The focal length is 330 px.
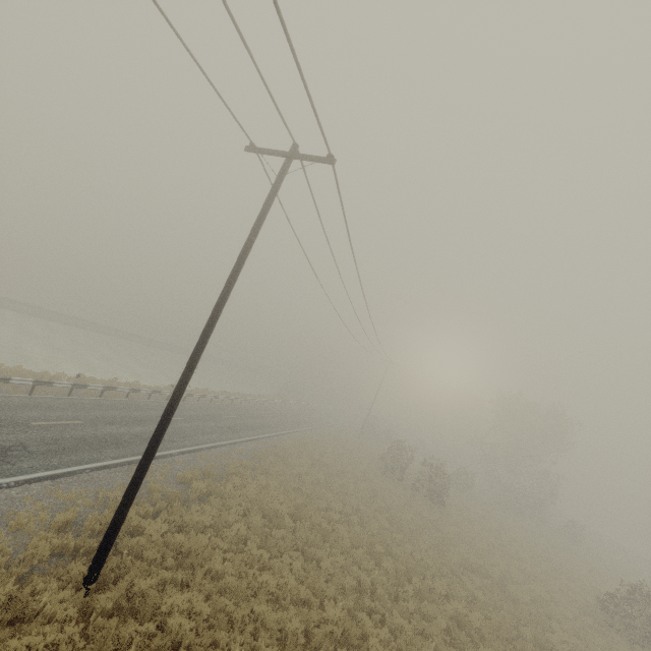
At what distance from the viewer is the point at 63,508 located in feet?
32.3

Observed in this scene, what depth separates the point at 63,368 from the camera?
1019 inches

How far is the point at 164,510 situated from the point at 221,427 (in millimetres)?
12427

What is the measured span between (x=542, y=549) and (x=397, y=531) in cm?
1811

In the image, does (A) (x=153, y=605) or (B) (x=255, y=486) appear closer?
(A) (x=153, y=605)

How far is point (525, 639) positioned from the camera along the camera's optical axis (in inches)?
508

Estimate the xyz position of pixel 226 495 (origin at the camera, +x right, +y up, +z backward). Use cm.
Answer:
(-441, -757, -1447)

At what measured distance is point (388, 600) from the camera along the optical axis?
1158 cm

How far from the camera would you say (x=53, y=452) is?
12.2m

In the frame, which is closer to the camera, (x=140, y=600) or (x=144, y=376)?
(x=140, y=600)

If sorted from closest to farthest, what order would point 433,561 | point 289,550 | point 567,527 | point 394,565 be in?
point 289,550
point 394,565
point 433,561
point 567,527

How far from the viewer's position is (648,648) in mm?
16141

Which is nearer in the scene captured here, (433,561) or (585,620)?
(433,561)

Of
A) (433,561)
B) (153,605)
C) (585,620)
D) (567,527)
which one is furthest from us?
(567,527)

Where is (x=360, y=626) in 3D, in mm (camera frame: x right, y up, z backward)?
(1077, -9227, -9992)

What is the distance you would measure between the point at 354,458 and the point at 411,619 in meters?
22.7
